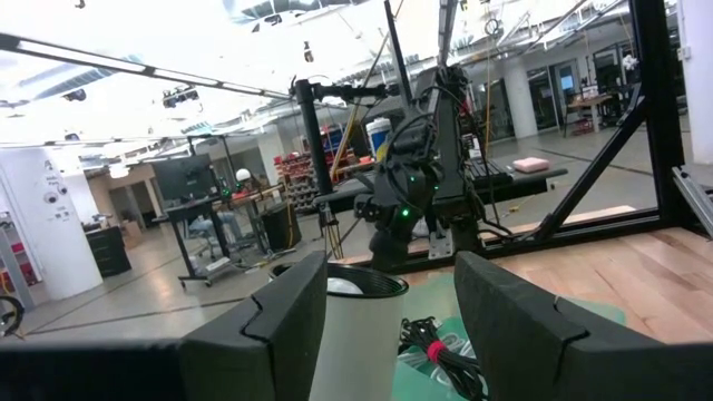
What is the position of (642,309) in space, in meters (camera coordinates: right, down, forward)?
(0.351, 0.131, 0.443)

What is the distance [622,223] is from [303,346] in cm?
76.8

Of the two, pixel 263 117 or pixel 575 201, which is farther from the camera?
pixel 263 117

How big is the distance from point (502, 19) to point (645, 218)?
4.594 m

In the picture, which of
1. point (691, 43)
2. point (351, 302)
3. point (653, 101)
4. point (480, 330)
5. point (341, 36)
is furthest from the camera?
point (341, 36)

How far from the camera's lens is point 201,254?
392.8cm

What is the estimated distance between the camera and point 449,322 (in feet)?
1.587

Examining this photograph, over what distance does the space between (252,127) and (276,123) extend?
13.27 inches

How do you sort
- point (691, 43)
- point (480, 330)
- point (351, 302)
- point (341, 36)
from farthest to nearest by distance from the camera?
point (341, 36), point (691, 43), point (351, 302), point (480, 330)

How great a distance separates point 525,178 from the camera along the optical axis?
1.026 meters

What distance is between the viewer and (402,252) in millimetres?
517

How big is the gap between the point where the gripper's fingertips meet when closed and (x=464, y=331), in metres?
0.382

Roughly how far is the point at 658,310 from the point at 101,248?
17.926 ft

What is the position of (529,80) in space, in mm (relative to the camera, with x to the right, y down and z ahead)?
(2197, -1592, 4630)

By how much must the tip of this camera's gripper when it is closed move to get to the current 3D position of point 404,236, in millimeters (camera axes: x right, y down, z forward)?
(53, 27, 394)

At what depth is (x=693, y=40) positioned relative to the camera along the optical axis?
294.2 centimetres

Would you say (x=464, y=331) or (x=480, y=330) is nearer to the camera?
(x=480, y=330)

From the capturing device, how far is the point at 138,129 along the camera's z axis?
4732 millimetres

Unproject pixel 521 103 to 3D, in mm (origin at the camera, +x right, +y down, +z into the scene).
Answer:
(2096, -1303, 4634)

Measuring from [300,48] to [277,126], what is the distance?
1.066 m

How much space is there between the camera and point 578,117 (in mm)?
4655

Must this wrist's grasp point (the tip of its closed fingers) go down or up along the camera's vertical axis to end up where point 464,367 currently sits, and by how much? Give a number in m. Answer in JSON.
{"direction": "down", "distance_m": 0.146}

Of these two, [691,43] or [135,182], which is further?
[135,182]

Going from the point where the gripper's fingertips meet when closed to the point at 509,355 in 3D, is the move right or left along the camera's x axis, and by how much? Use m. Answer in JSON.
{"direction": "right", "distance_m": 0.021}

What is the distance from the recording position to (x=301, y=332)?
0.074 meters

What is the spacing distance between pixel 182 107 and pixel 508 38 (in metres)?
4.305

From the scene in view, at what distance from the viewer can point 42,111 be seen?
4.152m
